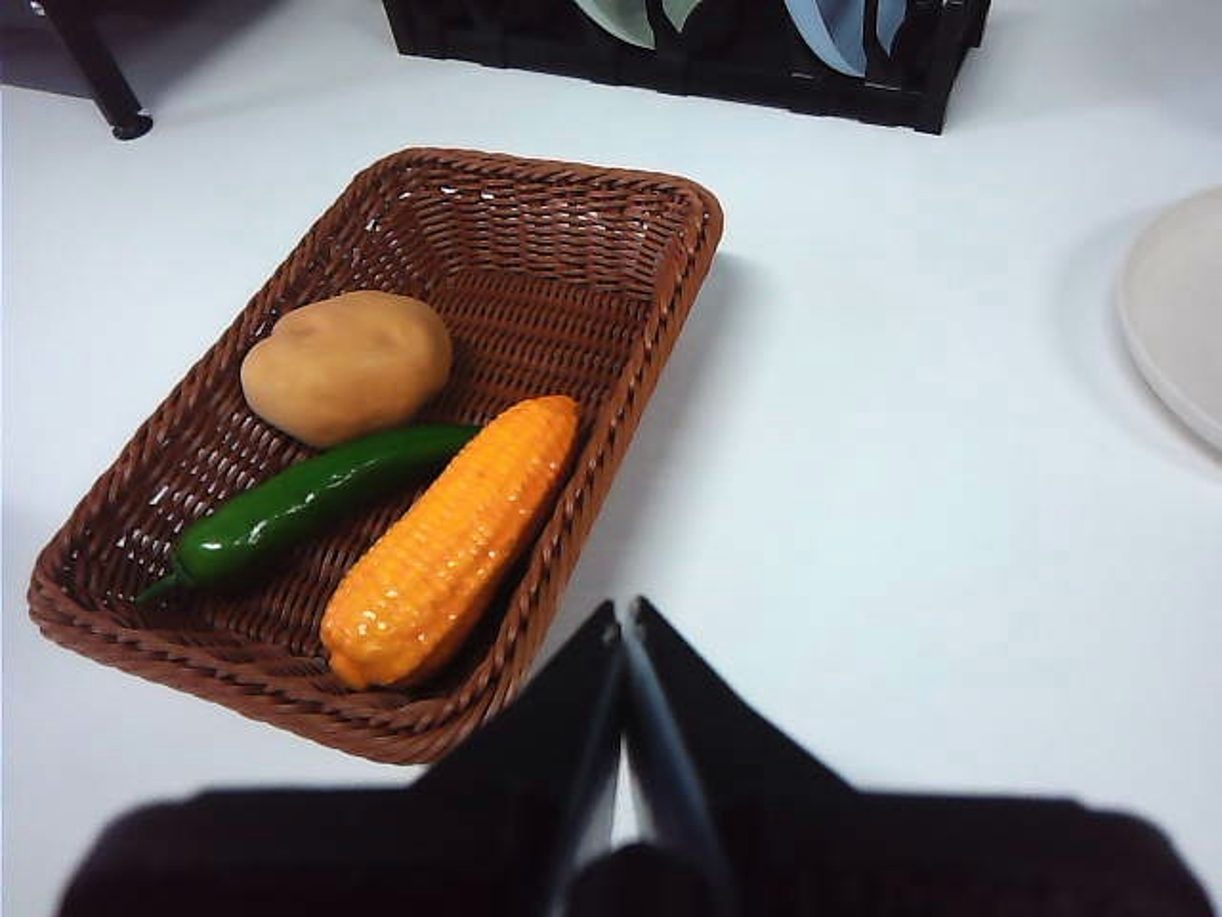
To grasp the green cucumber, the gripper must open about 2.7 cm.
In this image, the depth of the long orange corn is roughly 31.3 cm.
